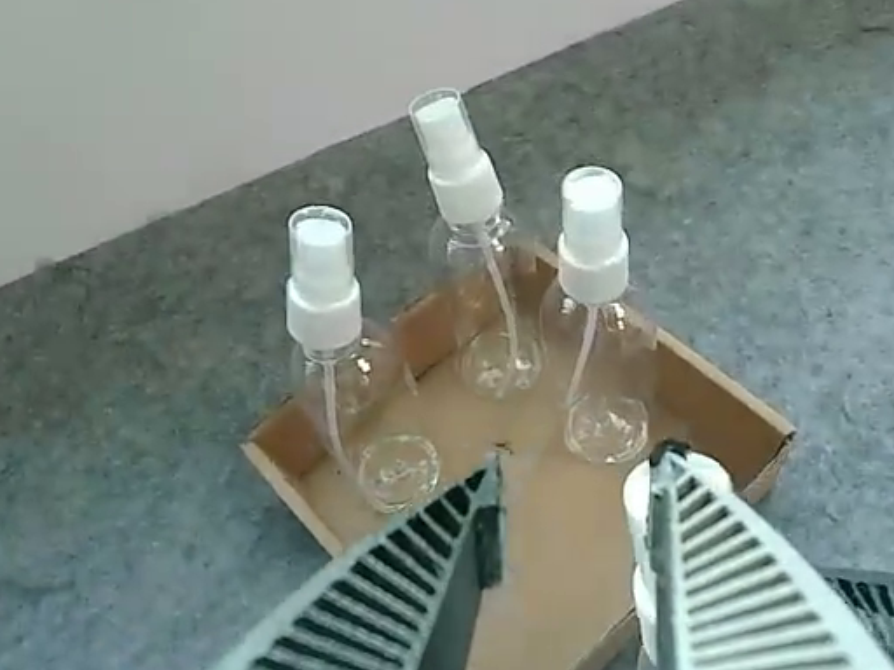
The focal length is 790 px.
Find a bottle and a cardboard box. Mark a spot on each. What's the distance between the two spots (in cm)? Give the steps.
Bottle: pixel (351, 374), depth ≈ 26.9 cm
Cardboard box: pixel (556, 620), depth ≈ 30.2 cm
Offset in the image plane ≈ 11.8 cm
Depth offset = 30.2 - 26.9 = 3.3 cm
Distance = √(offset in the image plane² + depth offset²) = √(11.8² + 3.3²) = 12.3 cm
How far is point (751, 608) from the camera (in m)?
0.094
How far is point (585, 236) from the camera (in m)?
0.235
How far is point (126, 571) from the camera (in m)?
0.332
